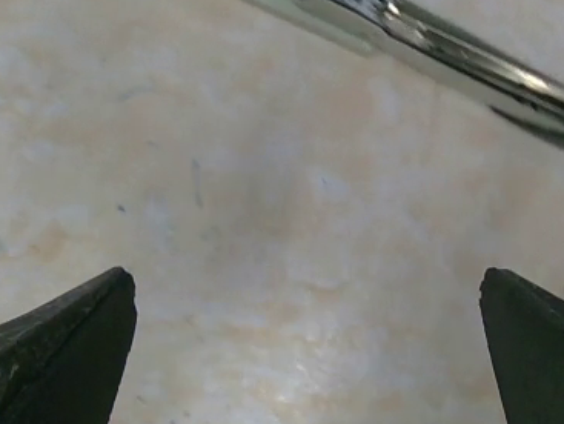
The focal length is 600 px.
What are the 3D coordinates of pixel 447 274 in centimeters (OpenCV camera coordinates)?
(9.1, 3.4, 32.4)

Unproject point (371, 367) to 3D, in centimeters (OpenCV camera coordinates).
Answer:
(4.7, 8.2, 31.6)

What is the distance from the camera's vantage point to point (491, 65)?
1.004ft

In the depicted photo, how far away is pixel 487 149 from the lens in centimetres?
33.0

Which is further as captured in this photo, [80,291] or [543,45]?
[543,45]

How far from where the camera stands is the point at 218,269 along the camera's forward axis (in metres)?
0.310

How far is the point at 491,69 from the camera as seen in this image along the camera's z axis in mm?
306

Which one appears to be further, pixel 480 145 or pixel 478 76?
pixel 480 145

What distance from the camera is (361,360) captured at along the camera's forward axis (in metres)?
0.316

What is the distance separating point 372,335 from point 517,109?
0.472ft

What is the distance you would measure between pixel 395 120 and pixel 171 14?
0.130m

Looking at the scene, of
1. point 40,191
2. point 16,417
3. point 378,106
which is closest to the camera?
point 16,417

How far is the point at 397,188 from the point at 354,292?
6.1 centimetres

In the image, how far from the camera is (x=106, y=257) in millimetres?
304

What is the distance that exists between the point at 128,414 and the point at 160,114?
0.149 metres

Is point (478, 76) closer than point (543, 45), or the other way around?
point (478, 76)

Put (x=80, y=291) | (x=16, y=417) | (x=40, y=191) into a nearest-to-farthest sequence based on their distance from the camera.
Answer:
(x=16, y=417) < (x=80, y=291) < (x=40, y=191)

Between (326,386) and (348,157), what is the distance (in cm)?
12.0

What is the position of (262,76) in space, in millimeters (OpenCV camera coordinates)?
(-10, -71, 317)

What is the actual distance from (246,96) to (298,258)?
0.292 ft

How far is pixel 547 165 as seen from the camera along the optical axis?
13.13 inches

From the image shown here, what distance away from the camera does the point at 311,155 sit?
1.043 feet

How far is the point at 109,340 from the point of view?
13.3 centimetres
